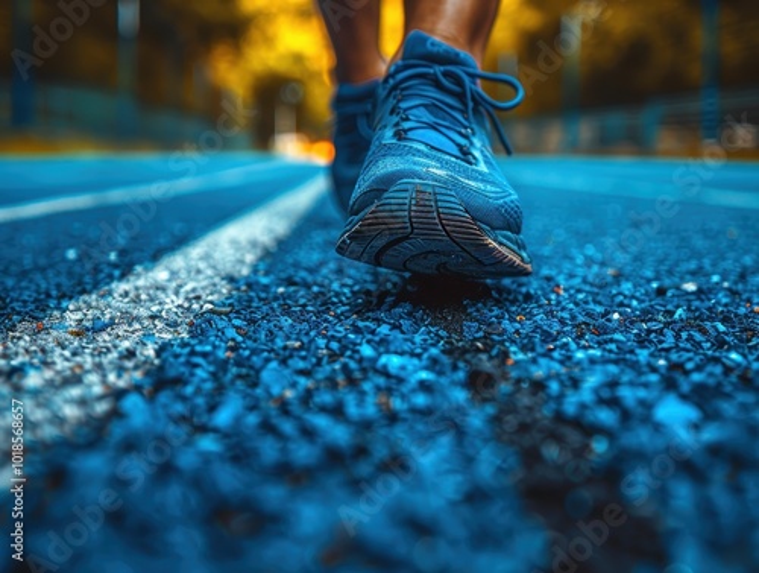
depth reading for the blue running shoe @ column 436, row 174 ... 0.606 meters
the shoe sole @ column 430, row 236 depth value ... 0.592 meters
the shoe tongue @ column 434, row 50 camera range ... 0.716 meters
